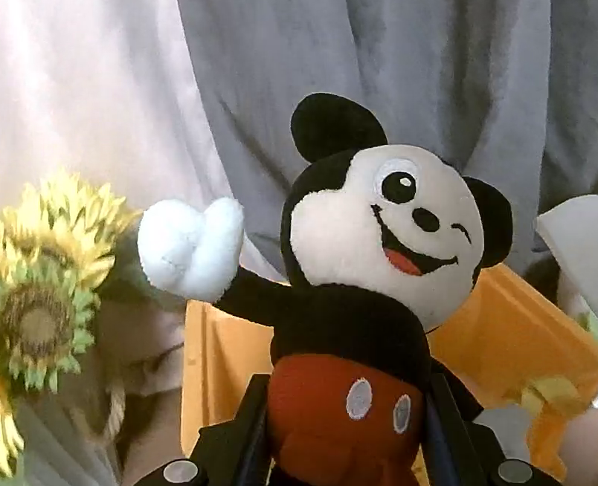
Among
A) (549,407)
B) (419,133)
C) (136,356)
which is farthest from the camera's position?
(136,356)

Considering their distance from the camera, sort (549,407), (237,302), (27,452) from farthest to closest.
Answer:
(27,452) > (549,407) > (237,302)

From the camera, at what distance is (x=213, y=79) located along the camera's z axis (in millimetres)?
423

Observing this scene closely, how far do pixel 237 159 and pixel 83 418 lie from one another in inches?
11.46

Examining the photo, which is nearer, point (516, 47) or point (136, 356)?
point (516, 47)

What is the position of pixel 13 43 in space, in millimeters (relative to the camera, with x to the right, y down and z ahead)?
(-255, -176, 316)

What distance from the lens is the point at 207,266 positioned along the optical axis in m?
0.096

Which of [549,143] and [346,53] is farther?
[549,143]

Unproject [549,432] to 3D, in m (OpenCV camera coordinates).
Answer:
(0.181, 0.138, 0.276)

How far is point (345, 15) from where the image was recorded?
0.338 meters

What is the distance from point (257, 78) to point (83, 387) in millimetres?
282

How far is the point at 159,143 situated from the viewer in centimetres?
37.1

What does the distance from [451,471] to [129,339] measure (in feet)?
1.436

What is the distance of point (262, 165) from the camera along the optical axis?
0.459m

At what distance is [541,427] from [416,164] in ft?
0.862

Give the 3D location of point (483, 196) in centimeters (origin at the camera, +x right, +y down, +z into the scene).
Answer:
(6.0, -1.6, 14.1)

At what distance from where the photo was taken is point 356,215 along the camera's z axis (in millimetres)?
109

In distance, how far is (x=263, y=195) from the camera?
480 mm

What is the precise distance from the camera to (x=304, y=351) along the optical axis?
0.317ft

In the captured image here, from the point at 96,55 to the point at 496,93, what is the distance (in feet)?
1.103

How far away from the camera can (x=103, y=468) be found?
12.98 inches

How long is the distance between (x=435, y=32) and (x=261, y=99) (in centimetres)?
17.9

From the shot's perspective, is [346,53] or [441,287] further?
[346,53]
